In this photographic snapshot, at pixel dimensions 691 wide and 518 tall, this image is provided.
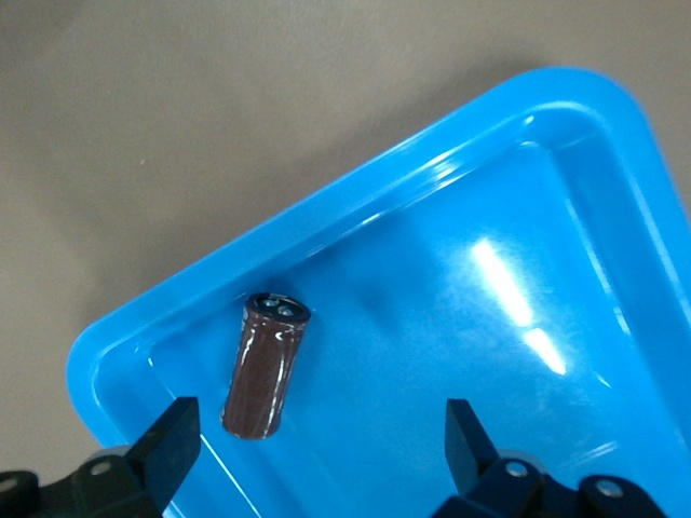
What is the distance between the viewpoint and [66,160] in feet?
0.629

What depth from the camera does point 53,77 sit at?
18.3 cm

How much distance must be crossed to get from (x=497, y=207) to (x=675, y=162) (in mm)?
75

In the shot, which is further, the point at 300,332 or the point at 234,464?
the point at 234,464

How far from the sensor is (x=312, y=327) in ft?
0.653

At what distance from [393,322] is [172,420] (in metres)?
0.103

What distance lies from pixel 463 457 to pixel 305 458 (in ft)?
0.382

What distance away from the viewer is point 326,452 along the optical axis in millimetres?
216

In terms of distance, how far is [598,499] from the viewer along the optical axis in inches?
3.63

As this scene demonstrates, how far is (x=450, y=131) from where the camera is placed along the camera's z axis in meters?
0.146

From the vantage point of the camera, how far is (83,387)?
185mm

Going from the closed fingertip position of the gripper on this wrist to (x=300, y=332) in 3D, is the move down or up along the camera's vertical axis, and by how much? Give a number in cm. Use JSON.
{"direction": "up", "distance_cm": 3.3}

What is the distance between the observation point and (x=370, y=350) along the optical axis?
200mm

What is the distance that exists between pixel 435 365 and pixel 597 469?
3.94 inches

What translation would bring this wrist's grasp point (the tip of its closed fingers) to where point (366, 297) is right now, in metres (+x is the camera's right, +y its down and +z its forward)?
(0.018, -0.047, 0.029)

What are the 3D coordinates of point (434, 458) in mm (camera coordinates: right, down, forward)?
(44, 99, 213)

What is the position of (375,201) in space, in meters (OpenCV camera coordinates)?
(0.010, -0.023, 0.157)

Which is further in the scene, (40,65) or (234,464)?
(234,464)

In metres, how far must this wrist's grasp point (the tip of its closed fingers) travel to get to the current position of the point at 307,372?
0.044

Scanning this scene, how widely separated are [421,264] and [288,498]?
14.7 centimetres

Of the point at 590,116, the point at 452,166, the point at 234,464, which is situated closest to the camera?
the point at 590,116

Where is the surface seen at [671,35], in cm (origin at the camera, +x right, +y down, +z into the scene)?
(12.6, -8.9, 16.3)

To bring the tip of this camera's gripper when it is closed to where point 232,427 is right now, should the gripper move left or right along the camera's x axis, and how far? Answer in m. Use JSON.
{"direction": "left", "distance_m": 0.041}

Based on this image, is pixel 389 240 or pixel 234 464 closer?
pixel 389 240

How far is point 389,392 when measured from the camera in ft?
0.673

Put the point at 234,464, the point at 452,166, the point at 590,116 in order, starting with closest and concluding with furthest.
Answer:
the point at 590,116, the point at 452,166, the point at 234,464

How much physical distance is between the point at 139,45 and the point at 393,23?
0.108 meters
